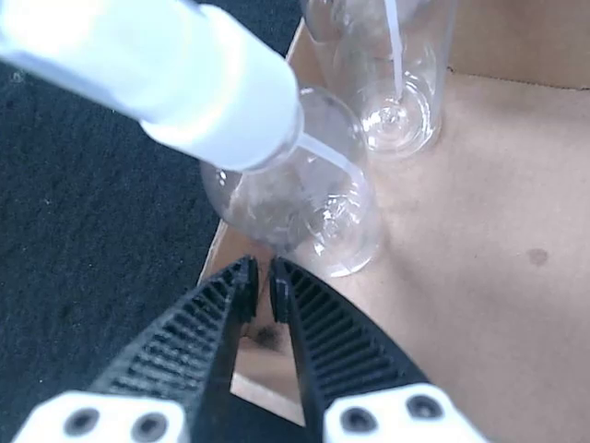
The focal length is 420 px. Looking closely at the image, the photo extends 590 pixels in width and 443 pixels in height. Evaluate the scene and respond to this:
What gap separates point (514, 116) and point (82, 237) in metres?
0.208

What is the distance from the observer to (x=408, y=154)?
18.0cm

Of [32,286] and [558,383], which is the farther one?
[32,286]

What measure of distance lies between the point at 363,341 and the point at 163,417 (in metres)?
0.045

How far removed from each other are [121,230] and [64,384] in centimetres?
7.6

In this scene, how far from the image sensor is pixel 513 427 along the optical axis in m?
0.149

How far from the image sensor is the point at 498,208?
0.165 meters

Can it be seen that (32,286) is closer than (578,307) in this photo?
No

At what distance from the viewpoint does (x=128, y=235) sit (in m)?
0.208

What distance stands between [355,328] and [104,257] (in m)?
0.154

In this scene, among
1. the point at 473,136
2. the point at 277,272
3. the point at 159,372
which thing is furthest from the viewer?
the point at 473,136

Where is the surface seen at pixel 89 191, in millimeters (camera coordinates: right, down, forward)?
(-103, -15, 221)

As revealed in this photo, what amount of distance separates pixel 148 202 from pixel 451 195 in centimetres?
14.0

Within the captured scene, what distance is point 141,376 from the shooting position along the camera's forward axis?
0.086 metres

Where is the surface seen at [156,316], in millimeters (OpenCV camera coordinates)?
(-61, 44, 194)

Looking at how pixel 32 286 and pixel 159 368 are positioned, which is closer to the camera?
pixel 159 368

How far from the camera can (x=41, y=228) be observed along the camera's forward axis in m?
0.224

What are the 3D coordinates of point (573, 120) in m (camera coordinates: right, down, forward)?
(0.111, -0.039, 0.165)

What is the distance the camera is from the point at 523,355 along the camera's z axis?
0.504 ft

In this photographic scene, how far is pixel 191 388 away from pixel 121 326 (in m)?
0.130

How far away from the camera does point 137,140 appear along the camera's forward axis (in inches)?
8.63

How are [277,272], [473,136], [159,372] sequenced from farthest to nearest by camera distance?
[473,136], [277,272], [159,372]

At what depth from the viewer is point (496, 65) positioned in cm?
16.9
